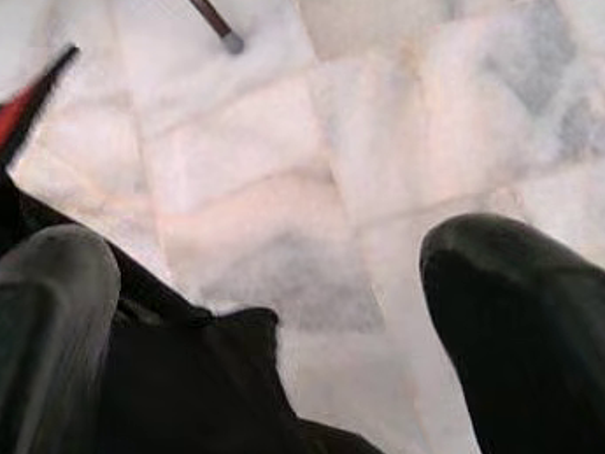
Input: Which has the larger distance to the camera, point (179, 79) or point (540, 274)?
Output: Point (179, 79) lies farther out.
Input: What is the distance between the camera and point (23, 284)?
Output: The camera is 2.8 inches from point (23, 284).
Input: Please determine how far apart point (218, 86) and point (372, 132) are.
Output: Roughly 9.5 inches.
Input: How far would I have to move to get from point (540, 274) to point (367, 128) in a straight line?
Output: Around 35.3 inches.
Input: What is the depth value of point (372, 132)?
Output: Approximately 37.7 inches.
